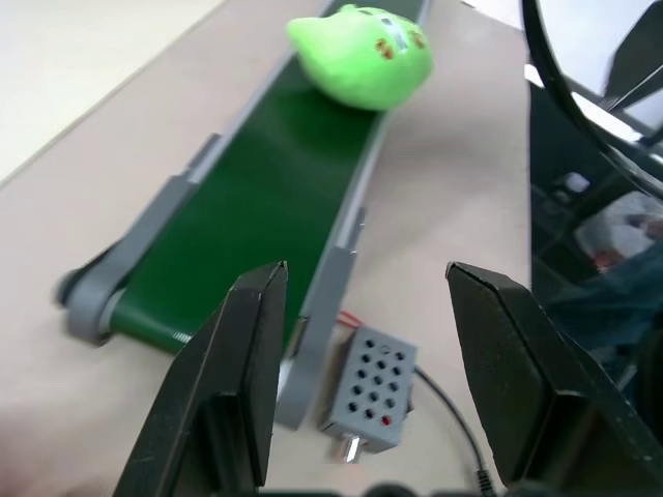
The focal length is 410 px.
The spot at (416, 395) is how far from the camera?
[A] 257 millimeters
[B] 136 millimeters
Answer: [A]
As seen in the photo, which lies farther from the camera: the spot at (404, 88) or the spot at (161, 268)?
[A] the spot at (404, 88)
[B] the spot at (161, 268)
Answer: [A]
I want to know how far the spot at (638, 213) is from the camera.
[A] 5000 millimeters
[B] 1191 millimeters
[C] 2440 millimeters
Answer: [B]
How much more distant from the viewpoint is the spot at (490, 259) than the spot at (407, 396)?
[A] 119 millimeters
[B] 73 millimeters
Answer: [A]
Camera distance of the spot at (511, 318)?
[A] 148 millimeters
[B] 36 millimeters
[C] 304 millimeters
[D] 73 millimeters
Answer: [D]
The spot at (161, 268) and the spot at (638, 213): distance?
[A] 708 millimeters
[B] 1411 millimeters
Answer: [B]
